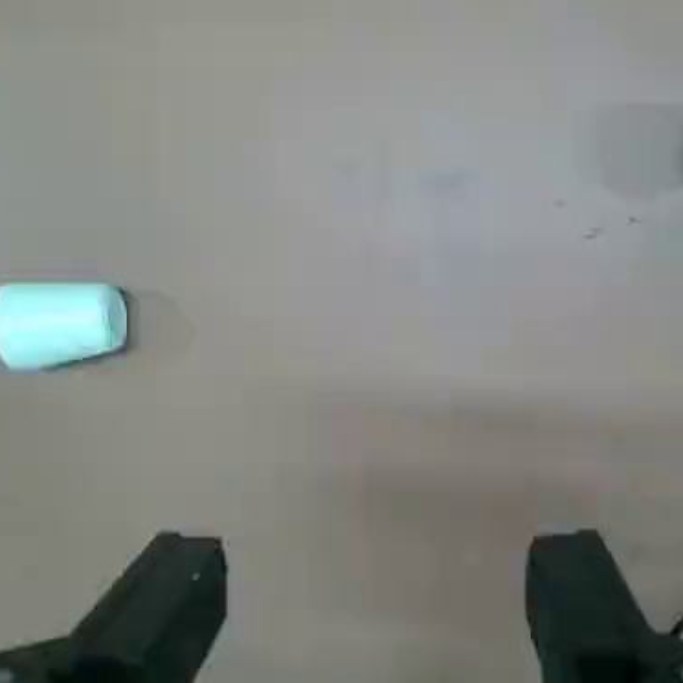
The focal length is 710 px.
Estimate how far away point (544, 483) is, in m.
0.609
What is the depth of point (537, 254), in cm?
59.4
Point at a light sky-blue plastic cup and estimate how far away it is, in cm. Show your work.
Position in the image: (46, 324)
Edges: (58, 283), (58, 364)
Size in the image = 364 − 283 = 81 px
Real size ≈ 6.7 cm
Distance = focal length × real size / size in the image = 710 × 6.7 / 81 = 58.7 cm
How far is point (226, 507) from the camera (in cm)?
62.7
